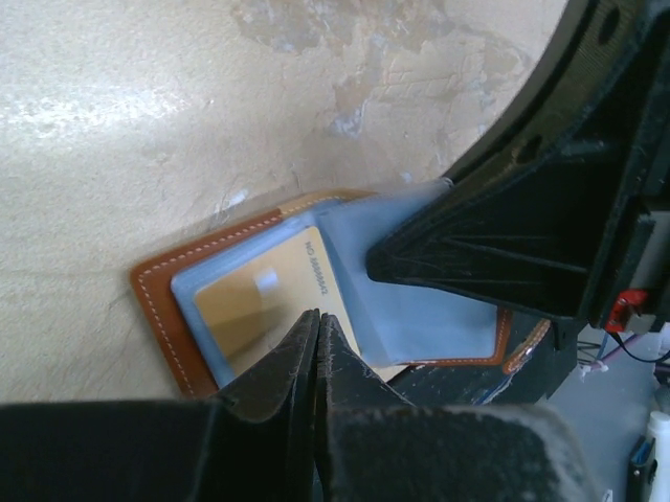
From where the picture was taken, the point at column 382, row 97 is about 19.6 centimetres away.
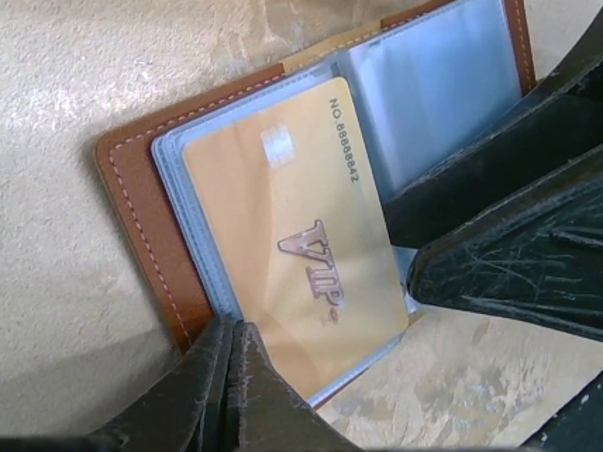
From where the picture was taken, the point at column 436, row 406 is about 21.8 centimetres away.
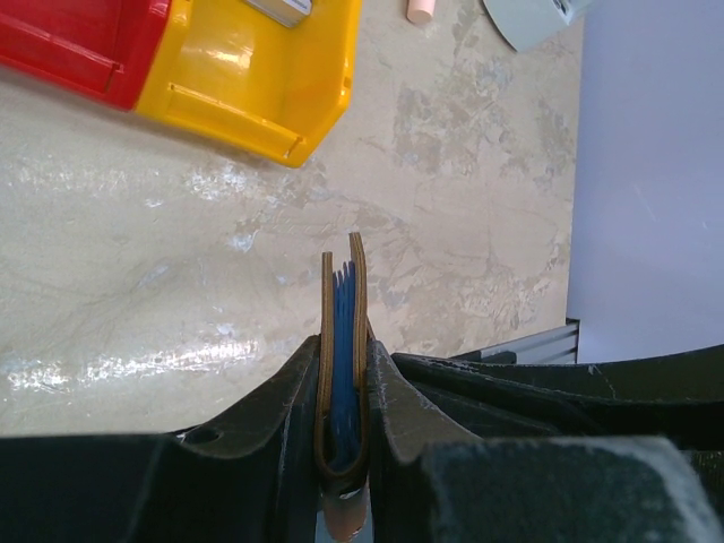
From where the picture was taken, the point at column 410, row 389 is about 9.9 centimetres away.
